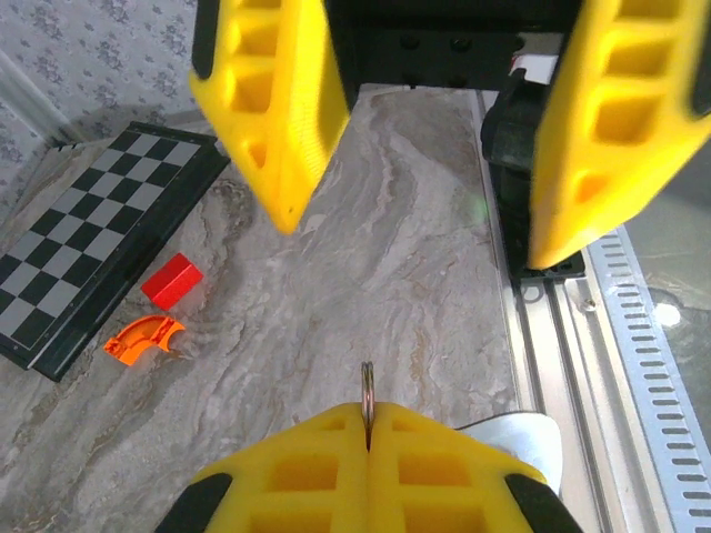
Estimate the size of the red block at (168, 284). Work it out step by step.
True size ≈ 5.9 cm
Opposite edges: (152, 301), (190, 262)
Size in pixels = √((190 - 152)² + (301 - 262)²) = 54 px
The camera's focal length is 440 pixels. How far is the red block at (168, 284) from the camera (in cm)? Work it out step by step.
Depth = focal length · true size / size in pixels = 440 · 5.9 / 54 = 48.1 cm
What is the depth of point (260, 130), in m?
0.095
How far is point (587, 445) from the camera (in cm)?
34.1
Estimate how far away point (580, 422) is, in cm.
35.1
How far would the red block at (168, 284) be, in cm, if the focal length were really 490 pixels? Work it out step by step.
Depth = focal length · true size / size in pixels = 490 · 5.9 / 54 = 53.5 cm
